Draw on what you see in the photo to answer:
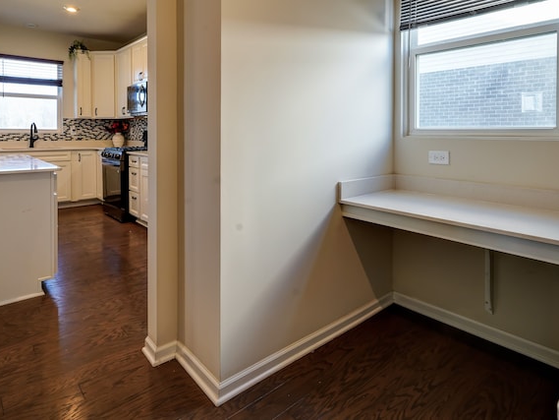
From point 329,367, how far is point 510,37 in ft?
6.59

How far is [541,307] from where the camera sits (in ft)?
6.82

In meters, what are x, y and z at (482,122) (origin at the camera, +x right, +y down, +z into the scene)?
(1.18, -0.51, 2.29)

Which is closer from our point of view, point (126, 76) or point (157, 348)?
point (157, 348)

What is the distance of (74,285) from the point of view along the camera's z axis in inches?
123

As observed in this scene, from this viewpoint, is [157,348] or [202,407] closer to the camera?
[202,407]

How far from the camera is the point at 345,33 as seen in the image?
221 centimetres

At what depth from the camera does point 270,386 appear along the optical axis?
6.23 ft

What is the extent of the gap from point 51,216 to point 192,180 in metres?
1.65

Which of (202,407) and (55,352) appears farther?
(55,352)

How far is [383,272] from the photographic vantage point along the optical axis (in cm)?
270

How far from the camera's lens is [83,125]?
6.44m

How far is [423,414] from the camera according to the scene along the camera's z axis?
169cm

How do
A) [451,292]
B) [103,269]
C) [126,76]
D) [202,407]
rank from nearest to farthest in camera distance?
[202,407] → [451,292] → [103,269] → [126,76]

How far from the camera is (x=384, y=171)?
103 inches

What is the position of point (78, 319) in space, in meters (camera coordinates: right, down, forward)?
(-1.29, 0.70, 2.56)

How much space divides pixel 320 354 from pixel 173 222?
106cm

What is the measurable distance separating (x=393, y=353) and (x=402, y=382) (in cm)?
26

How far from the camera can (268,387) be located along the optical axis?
1.89 meters

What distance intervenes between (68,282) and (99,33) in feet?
14.4

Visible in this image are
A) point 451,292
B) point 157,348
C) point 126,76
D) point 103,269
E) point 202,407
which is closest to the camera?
point 202,407

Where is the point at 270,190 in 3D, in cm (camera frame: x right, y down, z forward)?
(-4, -9, 188)

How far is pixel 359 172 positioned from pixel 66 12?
4.61 meters
